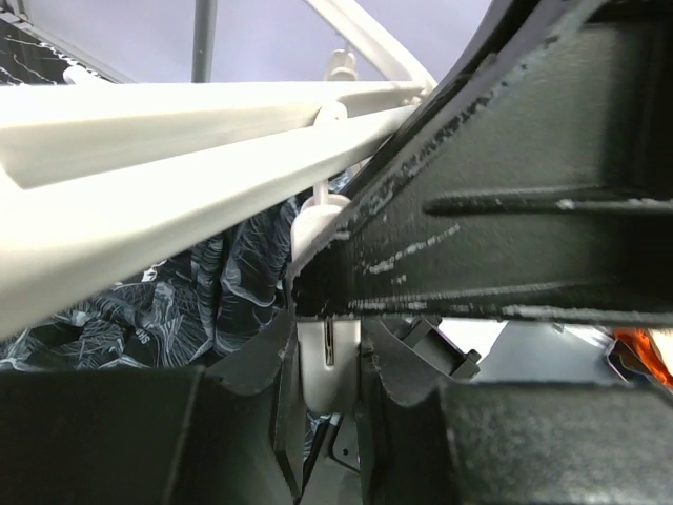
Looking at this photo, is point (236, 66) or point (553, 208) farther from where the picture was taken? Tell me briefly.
Point (236, 66) is farther.
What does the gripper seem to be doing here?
squeezing a hanging white clip
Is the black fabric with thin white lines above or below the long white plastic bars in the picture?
below
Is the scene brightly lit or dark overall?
bright
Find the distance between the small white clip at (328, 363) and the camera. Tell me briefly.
Depth: 99 mm.
